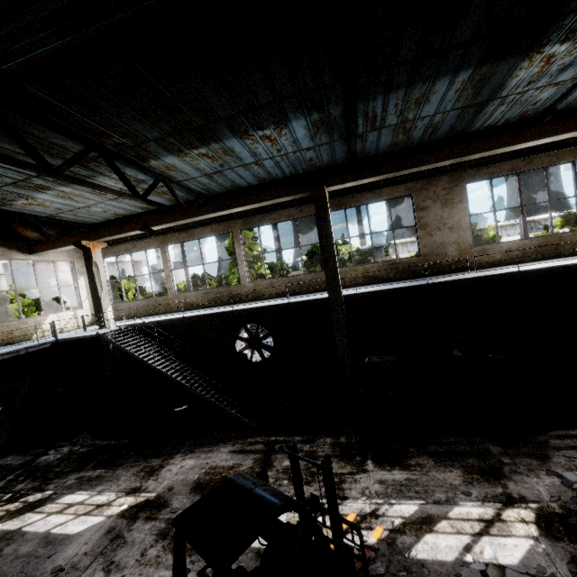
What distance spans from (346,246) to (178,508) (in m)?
24.3

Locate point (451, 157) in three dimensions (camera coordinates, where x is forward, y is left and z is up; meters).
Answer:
(8.89, -5.01, 4.04)

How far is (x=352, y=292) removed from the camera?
10828mm

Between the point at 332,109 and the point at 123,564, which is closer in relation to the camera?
the point at 123,564

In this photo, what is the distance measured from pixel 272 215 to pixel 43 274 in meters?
72.3

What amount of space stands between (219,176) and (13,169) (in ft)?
21.1

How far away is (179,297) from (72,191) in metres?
6.24

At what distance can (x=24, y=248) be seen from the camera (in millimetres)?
12812

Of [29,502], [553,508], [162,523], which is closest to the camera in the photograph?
[553,508]

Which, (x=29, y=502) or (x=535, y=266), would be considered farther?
(x=535, y=266)

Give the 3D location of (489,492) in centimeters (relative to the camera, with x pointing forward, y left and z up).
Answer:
(596, -417, -422)

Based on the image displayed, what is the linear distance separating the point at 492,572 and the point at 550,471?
120 inches

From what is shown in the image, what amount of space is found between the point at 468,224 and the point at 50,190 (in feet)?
53.2

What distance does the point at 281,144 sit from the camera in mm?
9992

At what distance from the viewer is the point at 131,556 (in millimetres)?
5816

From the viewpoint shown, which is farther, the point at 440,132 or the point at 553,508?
the point at 440,132

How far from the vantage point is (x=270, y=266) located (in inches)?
1309

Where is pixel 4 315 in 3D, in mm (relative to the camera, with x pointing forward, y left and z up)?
(32344, 31889, -3083)

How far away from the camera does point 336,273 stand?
9.96 metres

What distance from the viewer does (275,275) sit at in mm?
32531

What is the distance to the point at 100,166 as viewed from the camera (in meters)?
9.55

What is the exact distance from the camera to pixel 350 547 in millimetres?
4695

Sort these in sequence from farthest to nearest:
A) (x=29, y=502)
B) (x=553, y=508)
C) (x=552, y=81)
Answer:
(x=552, y=81) > (x=29, y=502) > (x=553, y=508)
